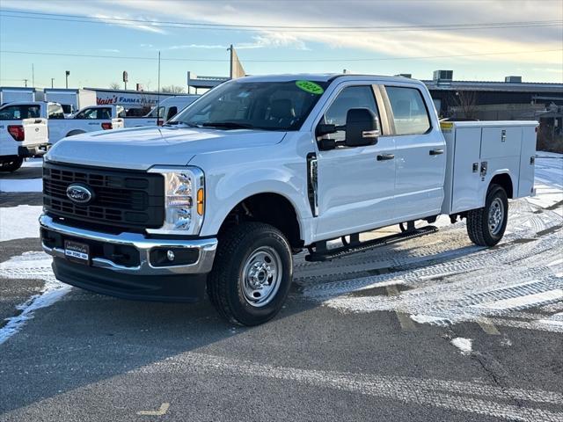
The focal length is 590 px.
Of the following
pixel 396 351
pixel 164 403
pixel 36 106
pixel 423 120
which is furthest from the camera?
pixel 36 106

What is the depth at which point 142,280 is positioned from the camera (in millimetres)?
4508

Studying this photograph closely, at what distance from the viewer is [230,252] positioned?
469cm

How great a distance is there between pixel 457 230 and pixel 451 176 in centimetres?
255

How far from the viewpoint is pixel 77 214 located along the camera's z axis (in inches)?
189

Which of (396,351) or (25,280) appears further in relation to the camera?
(25,280)

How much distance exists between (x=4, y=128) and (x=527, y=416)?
1657 centimetres

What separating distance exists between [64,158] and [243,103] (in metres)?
1.92

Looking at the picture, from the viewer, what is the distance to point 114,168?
179 inches

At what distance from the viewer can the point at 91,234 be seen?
4.64 m

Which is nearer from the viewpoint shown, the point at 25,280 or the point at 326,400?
the point at 326,400

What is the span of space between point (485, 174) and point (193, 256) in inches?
191

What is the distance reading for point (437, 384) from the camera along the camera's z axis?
4.04 metres

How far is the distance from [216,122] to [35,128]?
13436 millimetres

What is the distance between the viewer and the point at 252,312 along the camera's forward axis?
4.93 meters

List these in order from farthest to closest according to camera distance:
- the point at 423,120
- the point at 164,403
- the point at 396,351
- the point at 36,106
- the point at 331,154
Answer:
the point at 36,106 → the point at 423,120 → the point at 331,154 → the point at 396,351 → the point at 164,403

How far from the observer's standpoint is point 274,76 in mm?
6277

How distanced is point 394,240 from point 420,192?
61cm

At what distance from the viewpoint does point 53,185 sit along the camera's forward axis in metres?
5.05

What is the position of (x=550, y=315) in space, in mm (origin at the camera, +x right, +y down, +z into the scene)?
(2508, 973, 5516)

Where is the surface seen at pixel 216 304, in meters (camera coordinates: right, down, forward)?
(-0.53, 0.77, 4.85)

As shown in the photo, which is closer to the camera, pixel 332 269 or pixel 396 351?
pixel 396 351

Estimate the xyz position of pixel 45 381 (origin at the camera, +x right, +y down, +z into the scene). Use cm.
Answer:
(-158, 115, 396)
